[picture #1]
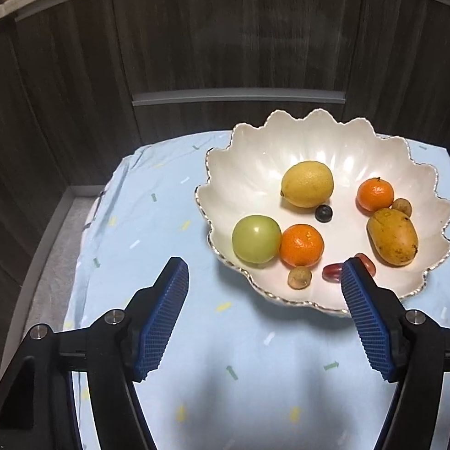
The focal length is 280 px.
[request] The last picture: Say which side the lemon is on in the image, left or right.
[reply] right
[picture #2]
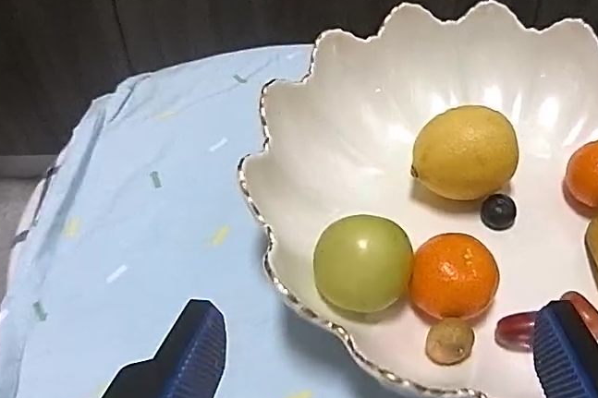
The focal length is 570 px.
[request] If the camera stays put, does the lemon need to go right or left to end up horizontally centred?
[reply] left
